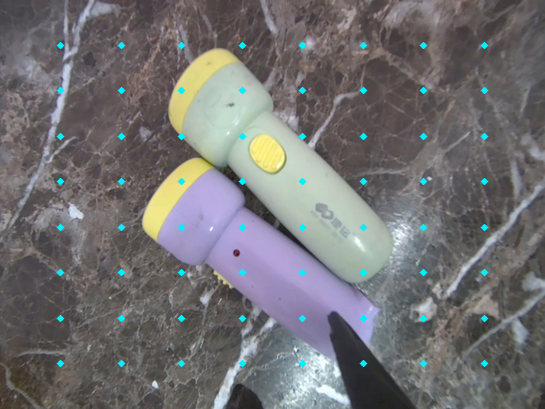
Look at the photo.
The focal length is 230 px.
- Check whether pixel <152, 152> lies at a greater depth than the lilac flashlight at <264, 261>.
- yes
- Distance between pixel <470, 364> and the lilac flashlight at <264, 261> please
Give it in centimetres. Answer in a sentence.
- The segment joining pixel <470, 364> and the lilac flashlight at <264, 261> has a length of 15.6 centimetres.
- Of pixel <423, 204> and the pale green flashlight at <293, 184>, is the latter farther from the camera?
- no
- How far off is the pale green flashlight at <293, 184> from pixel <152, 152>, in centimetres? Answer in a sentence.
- The actual distance between pixel <152, 152> and the pale green flashlight at <293, 184> is close to 8.9 centimetres.
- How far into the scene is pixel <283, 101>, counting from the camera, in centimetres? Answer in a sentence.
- Measured from the camera, pixel <283, 101> is 13.5 centimetres away.
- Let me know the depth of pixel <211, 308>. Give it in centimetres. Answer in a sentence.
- The photo places pixel <211, 308> at a depth of 14.1 centimetres.
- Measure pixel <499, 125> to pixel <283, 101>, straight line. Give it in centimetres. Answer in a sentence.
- A straight line from pixel <499, 125> to pixel <283, 101> would be 13.6 centimetres long.
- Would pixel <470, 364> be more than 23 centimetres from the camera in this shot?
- no
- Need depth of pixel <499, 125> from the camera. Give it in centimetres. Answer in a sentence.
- Pixel <499, 125> has a depth from the camera of 14.4 centimetres.
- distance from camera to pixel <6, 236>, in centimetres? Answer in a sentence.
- The camera sees pixel <6, 236> at a depth of 13.3 centimetres.
